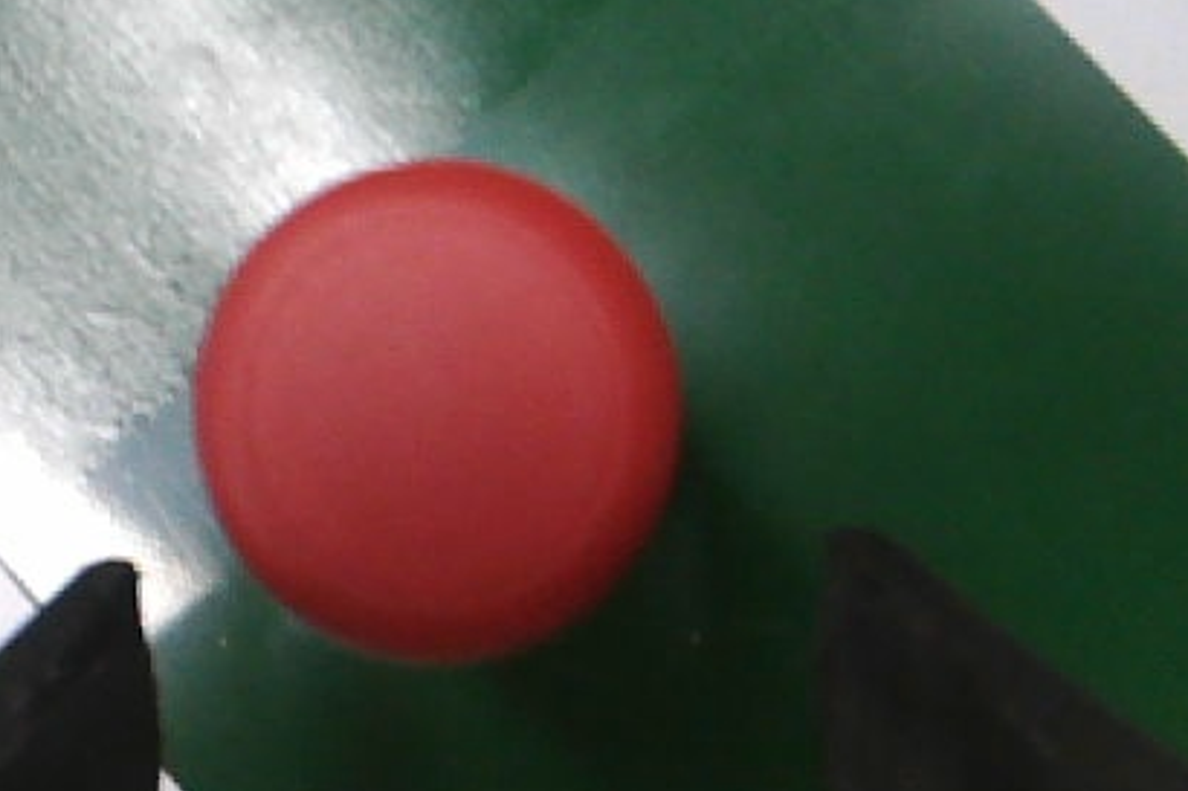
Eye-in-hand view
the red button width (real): 4 cm.
